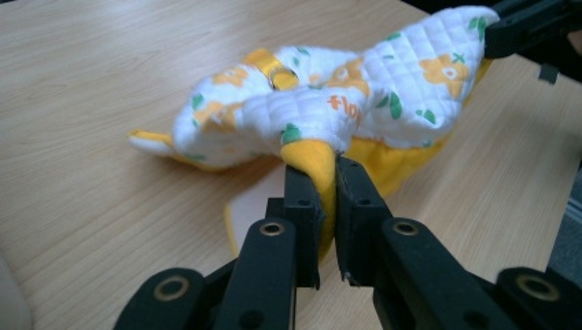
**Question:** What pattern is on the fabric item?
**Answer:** It has yellow-orange flowers and green leaves printed on white quilted fabric.

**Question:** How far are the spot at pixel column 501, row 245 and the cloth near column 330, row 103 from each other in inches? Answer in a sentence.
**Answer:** That's roughly 8.1in.

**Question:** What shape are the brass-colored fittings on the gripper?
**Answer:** Round rings

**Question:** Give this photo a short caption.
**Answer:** Robot grippers holding fabric above a table

